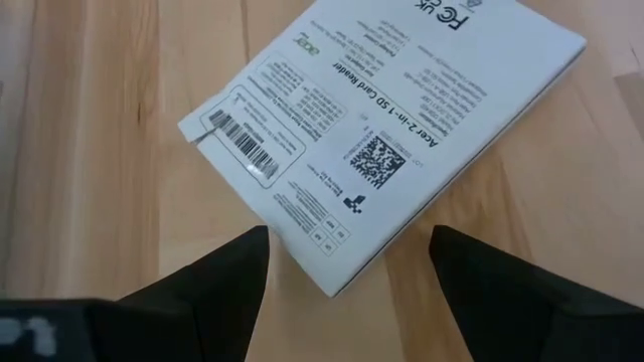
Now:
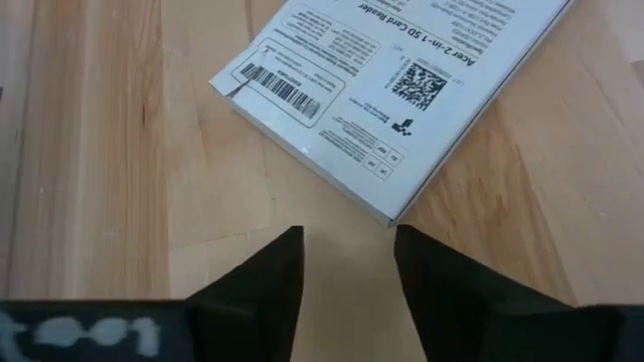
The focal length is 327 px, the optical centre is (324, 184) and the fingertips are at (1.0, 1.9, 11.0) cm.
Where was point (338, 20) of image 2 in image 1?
[310, 77]
